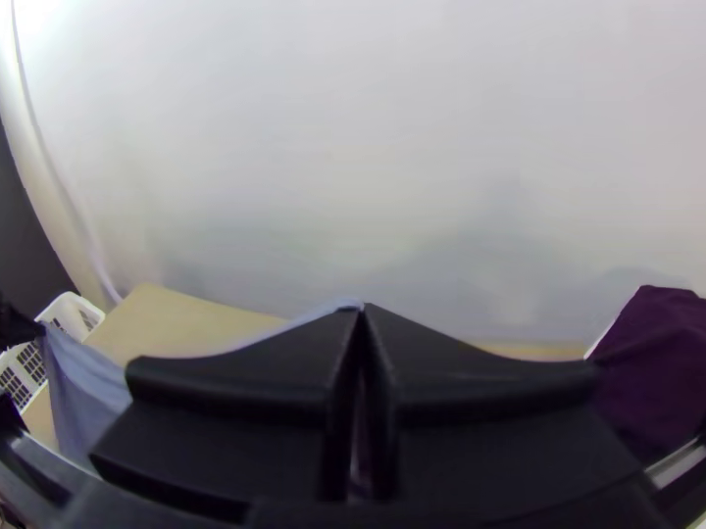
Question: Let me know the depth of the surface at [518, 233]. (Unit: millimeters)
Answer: That's 403 mm.

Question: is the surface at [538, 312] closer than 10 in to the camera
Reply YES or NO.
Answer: NO

